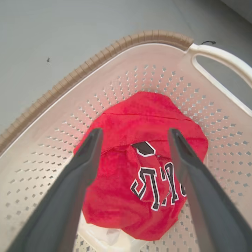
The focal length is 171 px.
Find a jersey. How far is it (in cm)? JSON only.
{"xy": [141, 119], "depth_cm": 25.0}
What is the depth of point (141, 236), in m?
0.226
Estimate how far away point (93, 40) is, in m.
0.346
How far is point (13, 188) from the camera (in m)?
0.195
